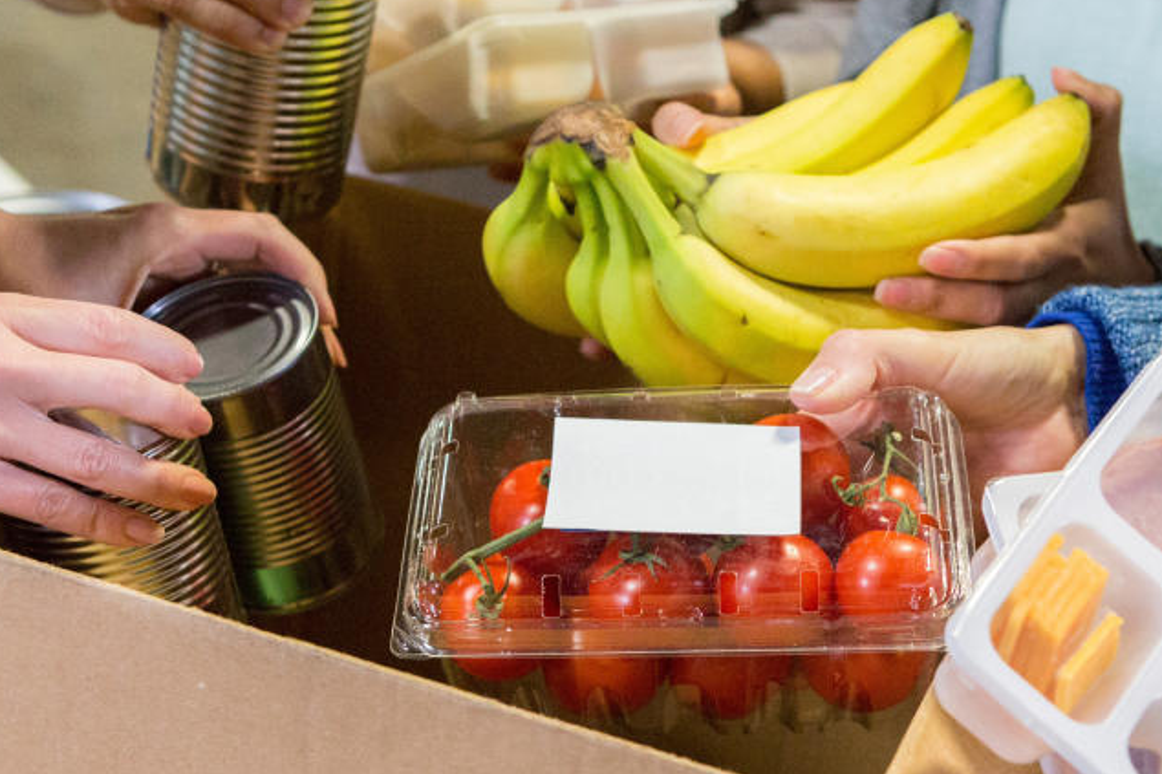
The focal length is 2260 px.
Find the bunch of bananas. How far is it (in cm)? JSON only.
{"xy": [774, 213], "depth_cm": 72.1}
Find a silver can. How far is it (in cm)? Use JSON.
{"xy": [282, 90], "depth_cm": 79.5}
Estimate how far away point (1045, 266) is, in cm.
76.1
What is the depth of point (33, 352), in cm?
62.3
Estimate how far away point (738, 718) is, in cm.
65.5
